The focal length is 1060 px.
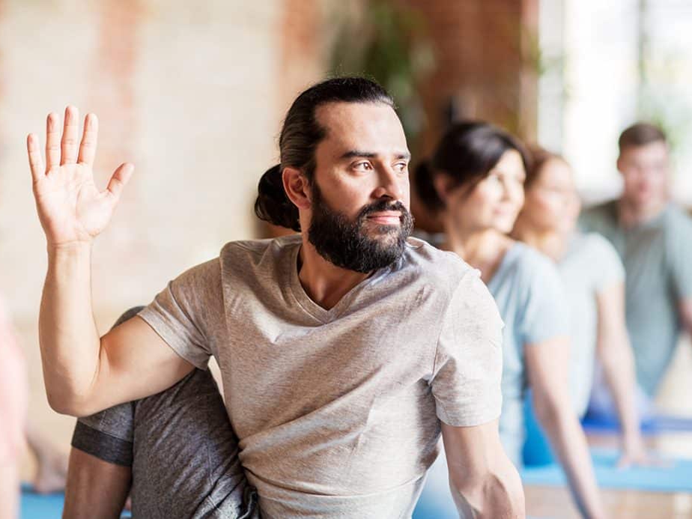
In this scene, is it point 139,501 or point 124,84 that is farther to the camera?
point 124,84

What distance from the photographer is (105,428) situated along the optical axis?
1.91 m

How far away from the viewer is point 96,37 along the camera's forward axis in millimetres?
5999

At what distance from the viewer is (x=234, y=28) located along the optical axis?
719cm

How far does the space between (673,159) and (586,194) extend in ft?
2.68

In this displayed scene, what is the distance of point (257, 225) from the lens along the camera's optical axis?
25.0 feet

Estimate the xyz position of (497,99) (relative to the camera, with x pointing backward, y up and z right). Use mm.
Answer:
(-9063, 1372, 1298)

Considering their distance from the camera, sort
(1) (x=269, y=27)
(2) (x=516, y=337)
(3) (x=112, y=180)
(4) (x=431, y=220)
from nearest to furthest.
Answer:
(3) (x=112, y=180) → (2) (x=516, y=337) → (4) (x=431, y=220) → (1) (x=269, y=27)

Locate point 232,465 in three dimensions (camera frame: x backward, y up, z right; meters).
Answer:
(-1.86, -0.36, -0.20)

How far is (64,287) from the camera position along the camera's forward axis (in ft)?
5.48

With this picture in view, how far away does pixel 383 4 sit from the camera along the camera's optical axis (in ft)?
28.4

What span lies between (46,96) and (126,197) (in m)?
0.85

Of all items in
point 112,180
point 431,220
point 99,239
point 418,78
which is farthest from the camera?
point 418,78

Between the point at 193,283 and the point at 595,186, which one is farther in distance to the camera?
the point at 595,186

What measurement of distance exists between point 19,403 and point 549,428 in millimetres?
1564

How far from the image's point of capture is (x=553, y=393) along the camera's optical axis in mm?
2343

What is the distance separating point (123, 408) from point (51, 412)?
2308mm

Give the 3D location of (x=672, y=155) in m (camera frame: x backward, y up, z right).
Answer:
(-8.78, 0.86, 2.71)

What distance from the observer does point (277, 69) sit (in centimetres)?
769

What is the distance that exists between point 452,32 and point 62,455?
7.01m

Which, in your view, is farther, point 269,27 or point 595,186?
point 595,186

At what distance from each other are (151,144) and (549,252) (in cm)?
374

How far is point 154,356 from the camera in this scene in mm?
1854
